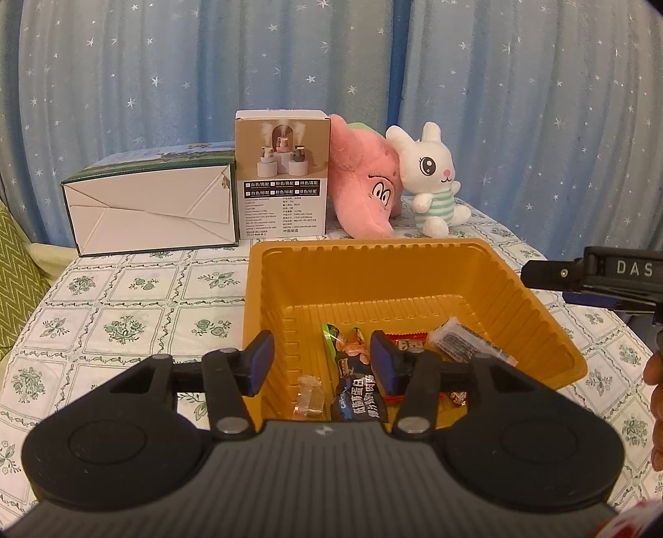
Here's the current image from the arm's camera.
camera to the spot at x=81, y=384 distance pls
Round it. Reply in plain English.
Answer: Depth: 21 centimeters.
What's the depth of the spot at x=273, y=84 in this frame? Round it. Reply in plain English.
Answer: Somewhere near 63 centimeters.
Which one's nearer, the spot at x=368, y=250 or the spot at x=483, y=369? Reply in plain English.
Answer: Closer: the spot at x=483, y=369
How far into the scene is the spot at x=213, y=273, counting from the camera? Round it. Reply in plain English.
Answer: About 38 centimeters from the camera.
